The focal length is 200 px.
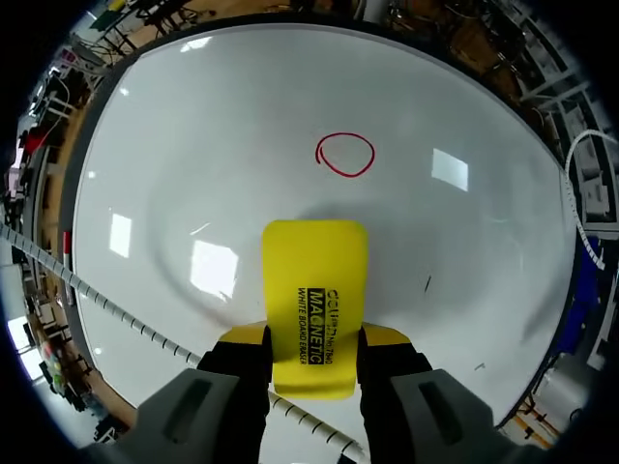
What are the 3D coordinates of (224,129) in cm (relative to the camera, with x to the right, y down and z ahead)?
(-7.1, -8.5, 13.4)

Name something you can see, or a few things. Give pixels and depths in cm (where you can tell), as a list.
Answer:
- eraser (315,309): 8.8 cm
- red ring (346,154)

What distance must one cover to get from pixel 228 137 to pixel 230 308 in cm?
13.1

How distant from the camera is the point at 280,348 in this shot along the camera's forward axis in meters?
0.089

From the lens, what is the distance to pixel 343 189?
0.444 ft

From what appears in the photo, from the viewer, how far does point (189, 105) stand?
13.4 centimetres

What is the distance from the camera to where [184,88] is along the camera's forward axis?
13.3 cm

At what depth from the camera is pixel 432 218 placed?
135mm

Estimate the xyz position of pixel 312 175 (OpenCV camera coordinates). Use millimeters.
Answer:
(-1, -42, 135)

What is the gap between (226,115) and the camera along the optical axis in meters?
0.134

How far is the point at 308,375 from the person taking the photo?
0.089 metres

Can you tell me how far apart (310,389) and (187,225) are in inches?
5.57

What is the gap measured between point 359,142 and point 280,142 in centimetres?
5.7

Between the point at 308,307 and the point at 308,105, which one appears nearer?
the point at 308,307

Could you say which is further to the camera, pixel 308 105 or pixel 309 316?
pixel 308 105

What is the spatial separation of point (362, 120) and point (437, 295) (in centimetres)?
14.9

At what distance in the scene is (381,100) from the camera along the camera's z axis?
133 mm
